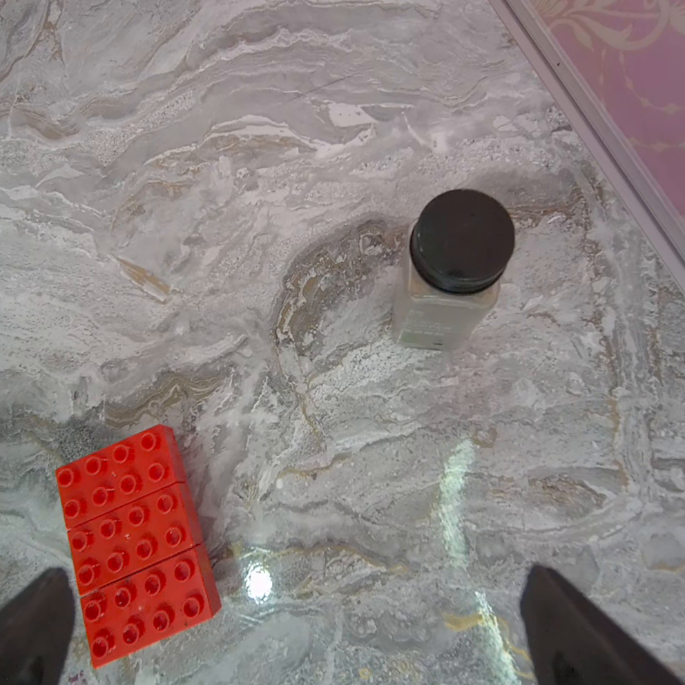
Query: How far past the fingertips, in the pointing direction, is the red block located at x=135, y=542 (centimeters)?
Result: 10.9 centimeters
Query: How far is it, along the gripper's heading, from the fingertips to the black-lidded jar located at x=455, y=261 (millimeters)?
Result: 128 millimeters
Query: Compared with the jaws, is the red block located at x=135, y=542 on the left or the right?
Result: Left
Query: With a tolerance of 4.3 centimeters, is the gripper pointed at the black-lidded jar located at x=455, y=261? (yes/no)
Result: No
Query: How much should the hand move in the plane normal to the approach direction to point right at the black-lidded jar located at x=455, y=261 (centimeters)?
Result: 6.7 centimeters right and 2.4 centimeters up
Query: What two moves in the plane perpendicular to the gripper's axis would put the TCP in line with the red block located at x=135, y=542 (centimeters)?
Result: 8.5 centimeters left and 11.5 centimeters down
